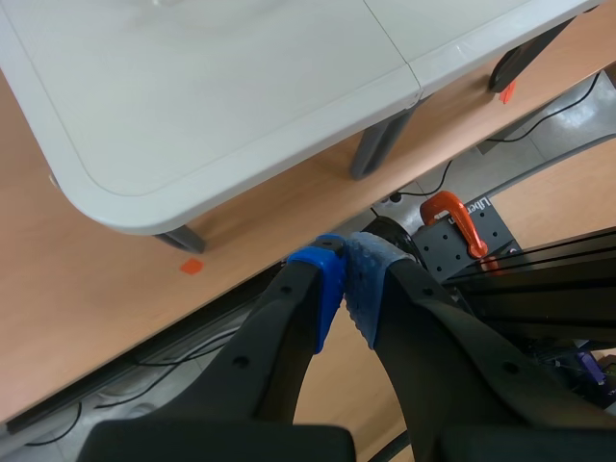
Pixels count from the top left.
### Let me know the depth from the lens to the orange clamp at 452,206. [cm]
approximately 48.9 cm

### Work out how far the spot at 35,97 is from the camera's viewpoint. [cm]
approximately 27.0 cm

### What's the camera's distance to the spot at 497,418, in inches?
approximately 2.4 in

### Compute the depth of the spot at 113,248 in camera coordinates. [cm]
approximately 48.8 cm

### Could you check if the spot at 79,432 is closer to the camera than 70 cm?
no

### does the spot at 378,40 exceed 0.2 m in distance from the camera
yes

